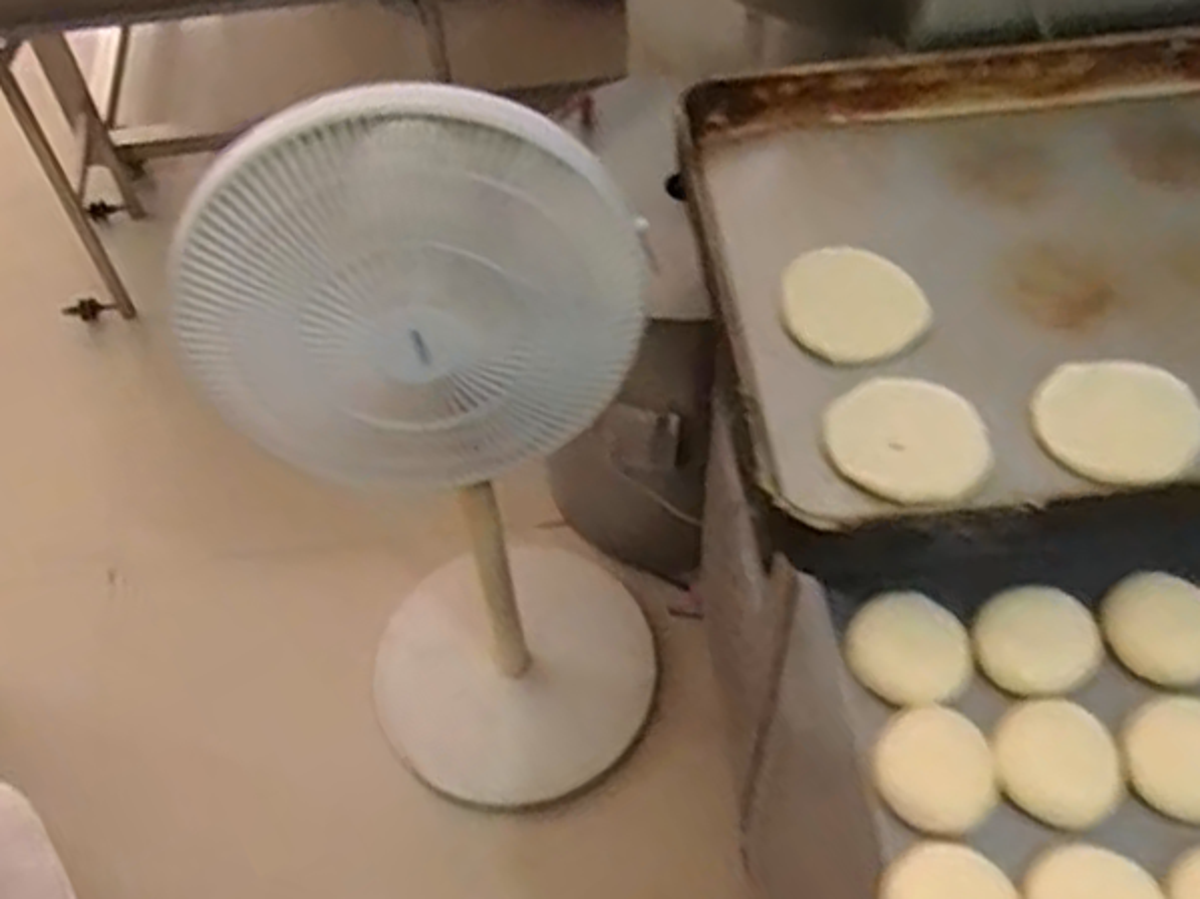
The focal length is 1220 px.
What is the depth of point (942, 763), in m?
0.659
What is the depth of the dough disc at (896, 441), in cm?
74.8
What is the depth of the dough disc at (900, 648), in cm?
70.4
